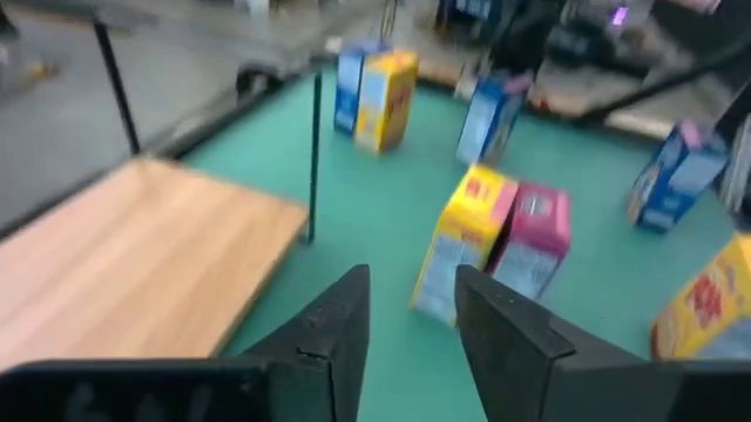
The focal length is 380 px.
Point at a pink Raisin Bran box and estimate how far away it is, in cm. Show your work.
Location: (533, 244)
Endpoints: (506, 229), (566, 252)
Size in pixels = sqrt((566 - 506)^2 + (252 - 229)^2) = 64 px
Physical size: about 4.3 cm
Depth = focal length * physical size / size in pixels = 380 * 4.3 / 64 = 25.5 cm
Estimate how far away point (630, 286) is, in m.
0.402
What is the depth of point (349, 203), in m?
0.451
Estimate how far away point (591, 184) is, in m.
0.542
